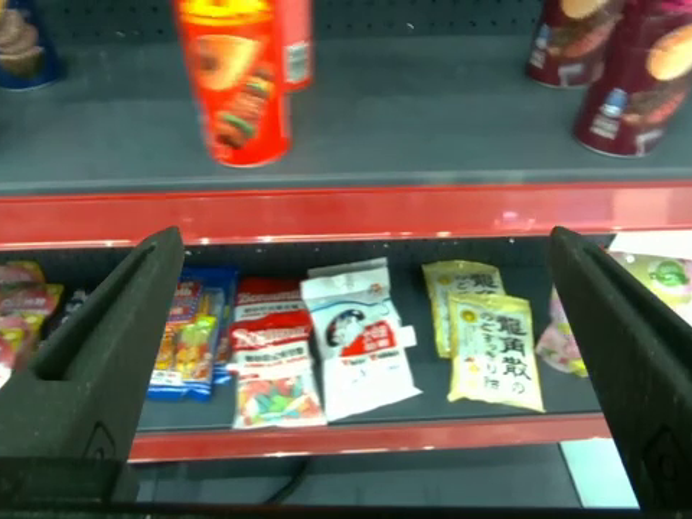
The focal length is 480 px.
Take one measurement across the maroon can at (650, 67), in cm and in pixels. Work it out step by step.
True span ≈ 7.0 cm
Edges: (609, 46), (690, 88)
Span in the image = √((690 − 609)² + (88 − 46)²) = 91 px
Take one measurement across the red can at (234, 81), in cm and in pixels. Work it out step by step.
True span ≈ 6.4 cm
Edges: (192, 85), (282, 78)
Span in the image = √((282 − 192)² + (85 − 78)²) = 90 px
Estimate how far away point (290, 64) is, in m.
0.455
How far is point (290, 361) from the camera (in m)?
0.706
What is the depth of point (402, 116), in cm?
43.7
